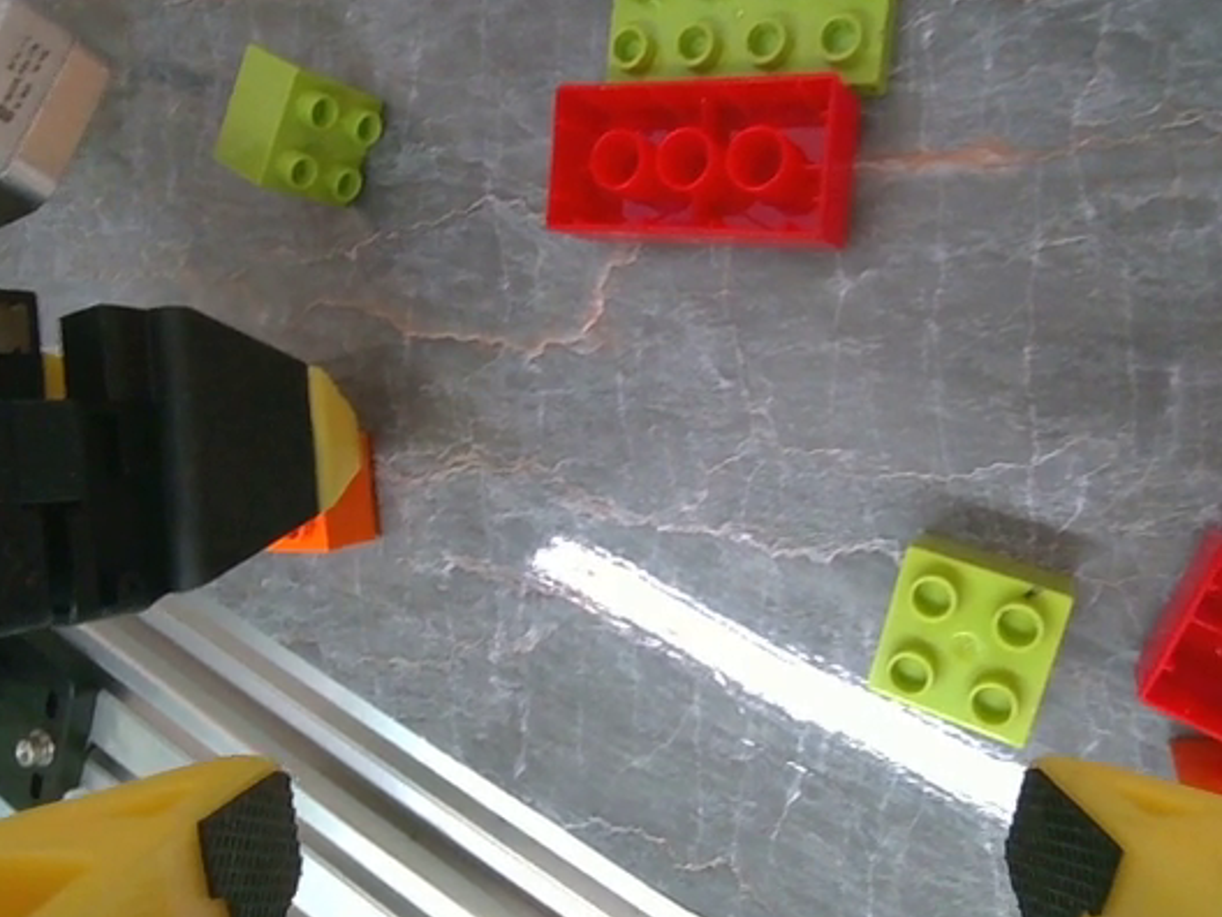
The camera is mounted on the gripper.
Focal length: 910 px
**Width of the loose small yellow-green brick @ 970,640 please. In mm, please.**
31 mm

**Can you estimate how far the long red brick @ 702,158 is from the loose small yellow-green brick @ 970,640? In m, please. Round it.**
0.11 m

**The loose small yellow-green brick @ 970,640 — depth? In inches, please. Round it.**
7 in

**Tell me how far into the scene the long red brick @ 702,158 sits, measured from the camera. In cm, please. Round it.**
19 cm

